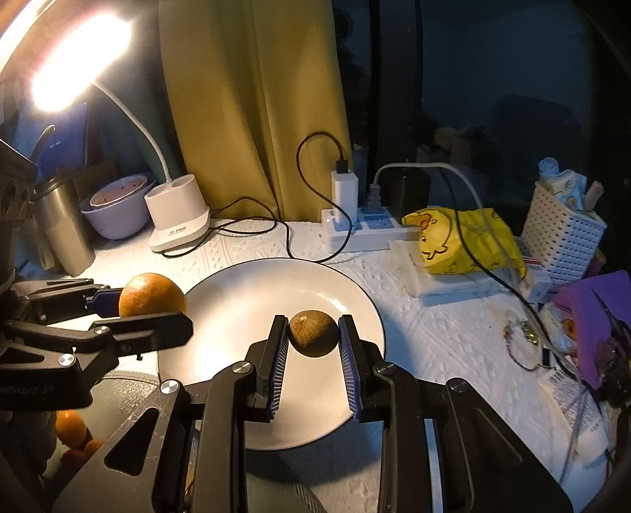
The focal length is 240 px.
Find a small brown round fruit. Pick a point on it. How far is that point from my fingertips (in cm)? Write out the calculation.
Where the fingertips would meet: pixel (314, 324), depth ~ 12.9 cm
Small brown round fruit: pixel (314, 334), depth ~ 10.7 cm
Forward = object depth - fingertip depth = 10.7 - 12.9 = -2.2 cm
Right of the fingertips ~ 0.0 cm
Down from the fingertips ~ -0.2 cm
Distance = sqrt(forward**2 + right**2 + down**2) = sqrt((-2.2)**2 + 0.0**2 + (-0.2)**2) = 2.2 cm
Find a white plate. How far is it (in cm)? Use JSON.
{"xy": [233, 307], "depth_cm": 21.8}
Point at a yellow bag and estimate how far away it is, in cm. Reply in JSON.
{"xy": [443, 253], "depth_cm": 21.2}
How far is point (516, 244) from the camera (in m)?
0.20
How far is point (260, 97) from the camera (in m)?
0.25
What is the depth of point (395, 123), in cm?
29.9
